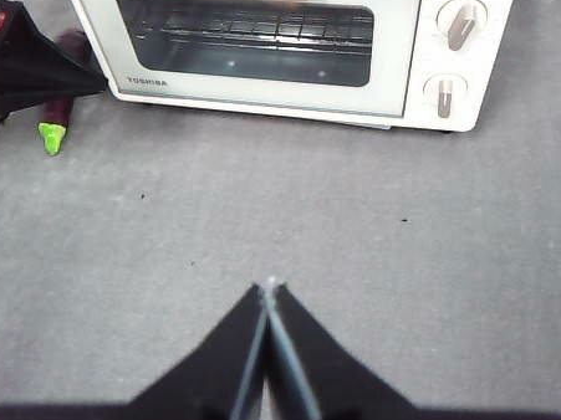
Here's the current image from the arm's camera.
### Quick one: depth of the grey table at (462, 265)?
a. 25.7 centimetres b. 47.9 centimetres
b.

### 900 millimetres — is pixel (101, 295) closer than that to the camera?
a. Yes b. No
a.

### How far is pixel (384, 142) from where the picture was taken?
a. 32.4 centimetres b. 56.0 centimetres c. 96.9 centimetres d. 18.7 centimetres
b.

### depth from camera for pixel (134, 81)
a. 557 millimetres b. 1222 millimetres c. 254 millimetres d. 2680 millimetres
a.

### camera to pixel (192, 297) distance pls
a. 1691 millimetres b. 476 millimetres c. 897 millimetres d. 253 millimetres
b.

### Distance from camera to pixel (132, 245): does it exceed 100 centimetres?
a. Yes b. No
b.

